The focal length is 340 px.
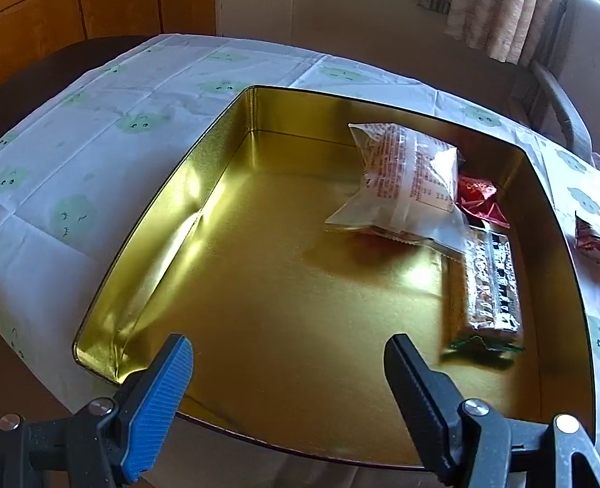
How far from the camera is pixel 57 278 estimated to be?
21.1 cm

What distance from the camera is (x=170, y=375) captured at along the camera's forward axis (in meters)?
0.09

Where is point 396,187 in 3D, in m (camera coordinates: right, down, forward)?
(0.063, -0.037, 0.214)

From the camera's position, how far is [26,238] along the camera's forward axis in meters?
0.23

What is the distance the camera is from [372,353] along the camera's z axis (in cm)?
19.8

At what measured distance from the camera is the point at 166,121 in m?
0.35

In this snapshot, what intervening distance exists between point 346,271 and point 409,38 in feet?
4.35

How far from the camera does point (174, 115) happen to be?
0.35 m

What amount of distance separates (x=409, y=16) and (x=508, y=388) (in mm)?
1383

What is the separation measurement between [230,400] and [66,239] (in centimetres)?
18.9

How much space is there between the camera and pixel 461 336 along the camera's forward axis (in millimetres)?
193

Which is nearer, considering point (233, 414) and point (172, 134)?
point (233, 414)

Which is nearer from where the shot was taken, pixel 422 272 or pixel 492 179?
pixel 422 272

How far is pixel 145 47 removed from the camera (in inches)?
20.82

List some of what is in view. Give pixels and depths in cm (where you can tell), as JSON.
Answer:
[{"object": "bar", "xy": [489, 291], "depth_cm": 20.5}, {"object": "red packet", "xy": [481, 200], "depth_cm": 25.6}, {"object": "gold tin", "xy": [162, 258], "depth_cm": 21.8}, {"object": "clear bagged cake", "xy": [406, 186]}, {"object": "white tablecloth", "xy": [74, 158], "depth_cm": 30.2}]

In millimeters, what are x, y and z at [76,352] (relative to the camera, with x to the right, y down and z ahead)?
(-106, 52, 132)

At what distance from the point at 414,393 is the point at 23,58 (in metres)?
1.22

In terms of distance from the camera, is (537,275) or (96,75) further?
(96,75)
